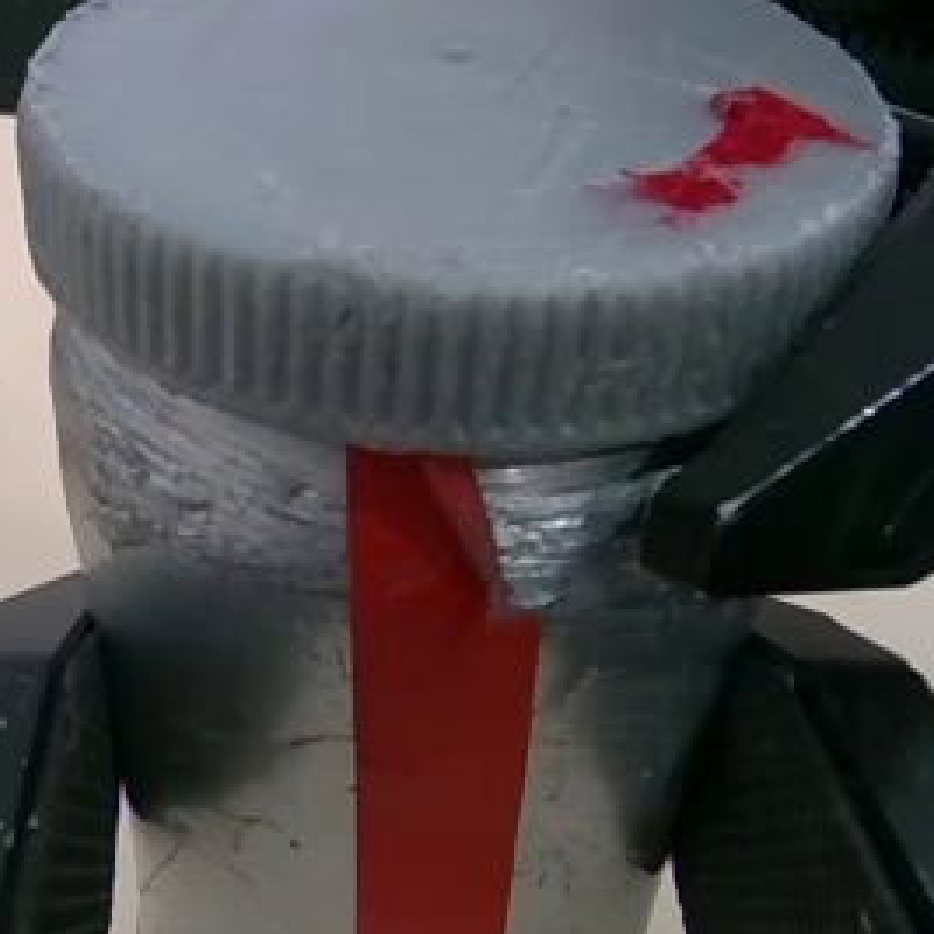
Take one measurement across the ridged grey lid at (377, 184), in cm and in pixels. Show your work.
Real size ≈ 4.2 cm
Opposite edges: (23, 151), (870, 231)
Size in pixels = √((870 - 23)² + (231 - 151)²) = 851 px
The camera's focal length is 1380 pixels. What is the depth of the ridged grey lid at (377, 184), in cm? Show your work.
Distance from the camera = focal length × real size / size in pixels = 1380 × 4.2 / 851 = 6.8 cm
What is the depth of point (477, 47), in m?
0.078
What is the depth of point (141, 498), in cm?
7.3
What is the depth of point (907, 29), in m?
0.124
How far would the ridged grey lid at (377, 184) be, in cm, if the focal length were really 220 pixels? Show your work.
Distance from the camera = focal length × real size / size in pixels = 220 × 4.2 / 851 = 1.1 cm
